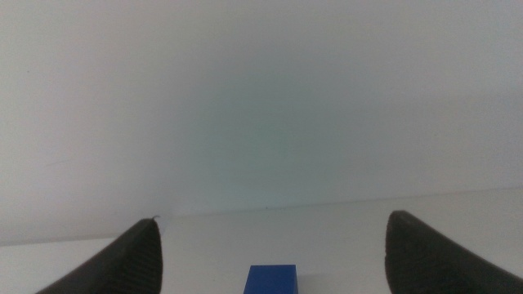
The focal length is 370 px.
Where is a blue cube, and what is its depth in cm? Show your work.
Position in the image: (272, 277)
Edges: (247, 279), (297, 279)
Size in pixels = 297 - 247 = 50 px
Physical size ≈ 5.2 cm
Depth = focal length · physical size / size in pixels = 370 · 5.2 / 50 = 38.5 cm
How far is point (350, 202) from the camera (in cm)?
65.0
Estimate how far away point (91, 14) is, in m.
0.56
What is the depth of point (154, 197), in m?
0.66
